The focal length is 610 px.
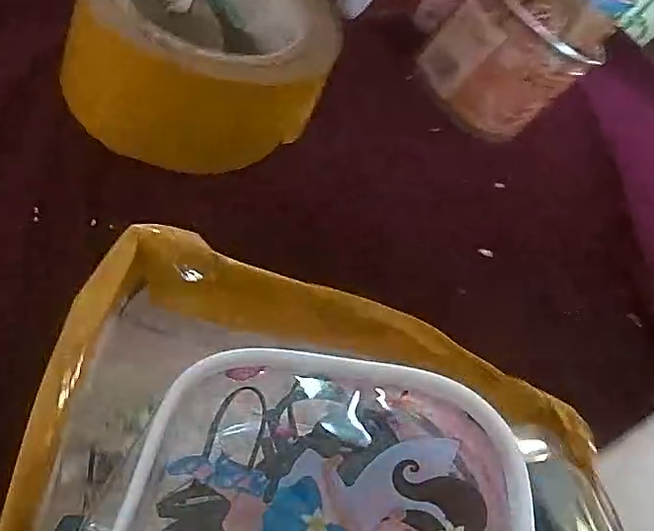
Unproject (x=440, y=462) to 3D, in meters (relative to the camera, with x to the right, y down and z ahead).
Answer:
(0.019, 0.031, 0.093)

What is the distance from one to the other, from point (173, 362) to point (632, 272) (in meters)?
0.318

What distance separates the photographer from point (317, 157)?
26.8cm

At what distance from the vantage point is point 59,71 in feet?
0.721

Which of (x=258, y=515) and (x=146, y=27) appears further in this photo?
(x=146, y=27)

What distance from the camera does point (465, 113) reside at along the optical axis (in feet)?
1.094

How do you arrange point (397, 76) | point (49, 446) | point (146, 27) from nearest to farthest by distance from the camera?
point (49, 446), point (146, 27), point (397, 76)

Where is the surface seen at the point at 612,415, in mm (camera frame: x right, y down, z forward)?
(148, 72, 281)

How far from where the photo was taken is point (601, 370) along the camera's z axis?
294 mm

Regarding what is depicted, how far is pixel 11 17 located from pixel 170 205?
0.117 metres

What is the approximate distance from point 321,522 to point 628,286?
0.328m

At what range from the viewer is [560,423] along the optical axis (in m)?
0.207

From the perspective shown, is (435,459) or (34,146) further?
(34,146)

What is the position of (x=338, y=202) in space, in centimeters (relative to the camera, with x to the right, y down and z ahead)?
(0.5, -2.7, 26.0)

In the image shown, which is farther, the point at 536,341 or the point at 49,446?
the point at 536,341

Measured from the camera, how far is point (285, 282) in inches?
6.63

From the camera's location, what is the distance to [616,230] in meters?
0.381

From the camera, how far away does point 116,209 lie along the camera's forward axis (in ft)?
0.674

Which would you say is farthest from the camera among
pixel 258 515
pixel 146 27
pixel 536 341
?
pixel 536 341

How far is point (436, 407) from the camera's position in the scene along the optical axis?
0.324 feet

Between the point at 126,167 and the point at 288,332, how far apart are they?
94 mm

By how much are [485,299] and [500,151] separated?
0.384 feet

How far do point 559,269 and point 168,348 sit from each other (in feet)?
0.765
